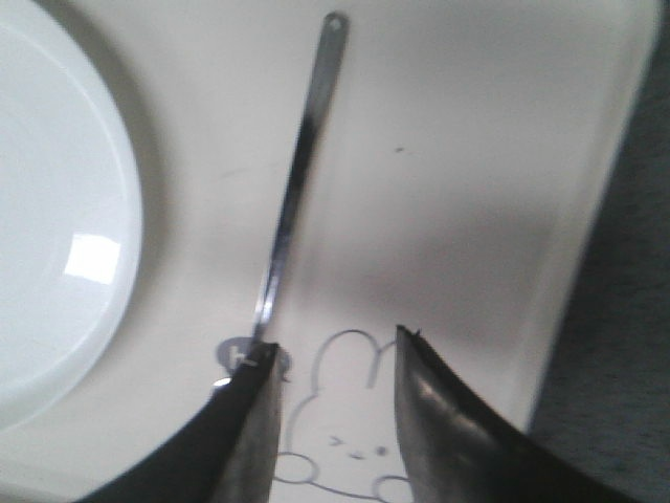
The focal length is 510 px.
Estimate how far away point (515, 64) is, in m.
0.194
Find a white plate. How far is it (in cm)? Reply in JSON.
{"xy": [70, 212], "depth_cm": 20.3}
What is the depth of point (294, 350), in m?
0.211
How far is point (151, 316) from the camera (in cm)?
21.1
